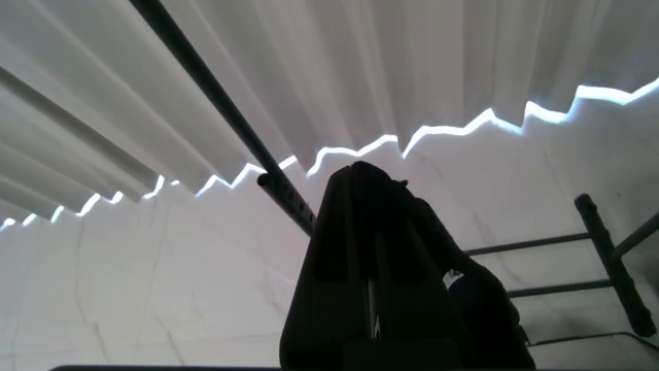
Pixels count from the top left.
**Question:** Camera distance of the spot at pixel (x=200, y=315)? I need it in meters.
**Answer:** Roughly 1.245 meters.

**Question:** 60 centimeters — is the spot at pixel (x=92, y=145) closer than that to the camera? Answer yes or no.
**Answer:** No.

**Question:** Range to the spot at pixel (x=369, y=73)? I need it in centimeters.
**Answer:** Roughly 108.4 centimeters.

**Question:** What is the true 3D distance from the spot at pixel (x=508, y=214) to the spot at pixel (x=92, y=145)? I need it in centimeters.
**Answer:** Roughly 156.9 centimeters.

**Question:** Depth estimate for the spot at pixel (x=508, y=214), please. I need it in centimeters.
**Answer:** Roughly 110.9 centimeters.

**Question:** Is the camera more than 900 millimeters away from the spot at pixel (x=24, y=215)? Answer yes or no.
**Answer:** Yes.

